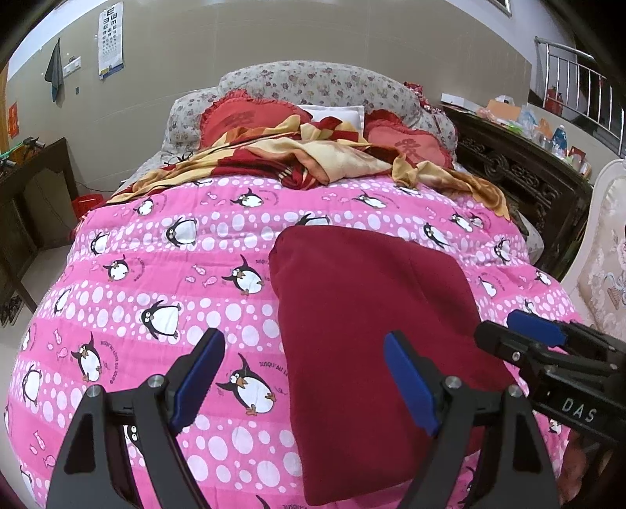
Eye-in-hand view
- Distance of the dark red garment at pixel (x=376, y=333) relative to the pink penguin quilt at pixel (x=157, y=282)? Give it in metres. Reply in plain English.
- That's roughly 0.265 meters.
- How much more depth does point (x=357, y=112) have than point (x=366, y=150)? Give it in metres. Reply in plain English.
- Around 0.303 meters deeper.
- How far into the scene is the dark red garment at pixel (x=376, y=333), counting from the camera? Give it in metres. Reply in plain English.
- Depth: 0.177 meters.
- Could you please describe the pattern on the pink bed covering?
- It has black-and-white penguins and clusters of pale, rounded spots on a pink background.
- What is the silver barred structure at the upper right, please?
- A metal railing.
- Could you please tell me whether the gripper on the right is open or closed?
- It is open.
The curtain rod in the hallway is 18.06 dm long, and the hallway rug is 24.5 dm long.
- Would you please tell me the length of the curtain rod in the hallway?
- The curtain rod in the hallway is 18.06 dm long.
